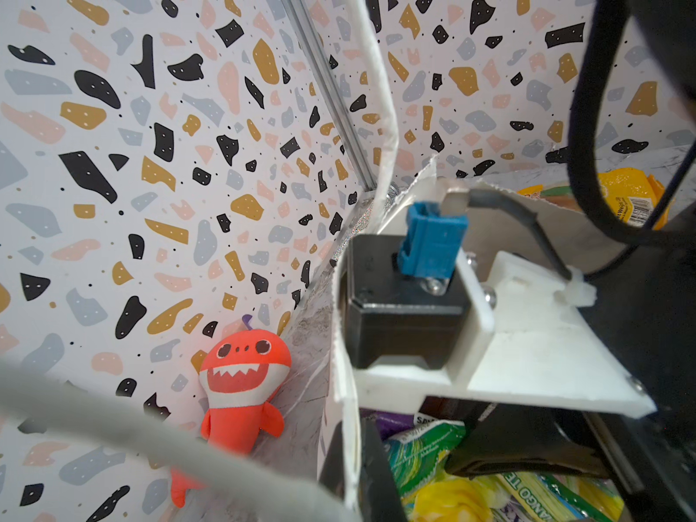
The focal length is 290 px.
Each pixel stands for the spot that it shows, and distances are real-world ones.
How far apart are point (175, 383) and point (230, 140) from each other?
0.360 m

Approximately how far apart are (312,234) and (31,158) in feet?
1.356

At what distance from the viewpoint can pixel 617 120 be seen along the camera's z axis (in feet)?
1.670

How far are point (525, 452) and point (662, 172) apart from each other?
0.544 m

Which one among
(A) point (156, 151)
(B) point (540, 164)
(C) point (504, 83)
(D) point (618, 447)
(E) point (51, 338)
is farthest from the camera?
(B) point (540, 164)

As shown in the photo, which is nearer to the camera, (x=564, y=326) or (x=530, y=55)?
(x=564, y=326)

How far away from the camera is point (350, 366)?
7.8cm

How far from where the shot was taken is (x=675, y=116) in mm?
473

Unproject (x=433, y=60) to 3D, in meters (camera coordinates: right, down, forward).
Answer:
(0.167, -0.360, 0.574)

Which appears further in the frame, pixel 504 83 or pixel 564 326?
pixel 504 83

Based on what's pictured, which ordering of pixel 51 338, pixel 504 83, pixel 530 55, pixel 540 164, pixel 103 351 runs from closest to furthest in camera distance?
pixel 51 338 → pixel 103 351 → pixel 530 55 → pixel 504 83 → pixel 540 164

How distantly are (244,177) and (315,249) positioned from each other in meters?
0.207

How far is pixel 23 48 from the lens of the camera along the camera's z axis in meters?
0.318

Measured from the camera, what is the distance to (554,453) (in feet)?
0.299

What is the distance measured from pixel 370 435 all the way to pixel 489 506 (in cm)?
13.3

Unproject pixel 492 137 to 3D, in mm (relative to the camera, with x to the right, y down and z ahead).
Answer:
(307, -242, 616)

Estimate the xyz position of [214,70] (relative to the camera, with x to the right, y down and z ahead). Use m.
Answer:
(-0.207, -0.276, 0.478)

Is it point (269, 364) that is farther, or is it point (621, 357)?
point (269, 364)

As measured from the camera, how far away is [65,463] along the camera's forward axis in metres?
0.328

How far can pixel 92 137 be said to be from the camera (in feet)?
1.176

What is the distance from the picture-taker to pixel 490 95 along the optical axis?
1.870ft

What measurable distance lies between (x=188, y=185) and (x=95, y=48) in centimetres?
16.2

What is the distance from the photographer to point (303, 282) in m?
0.628
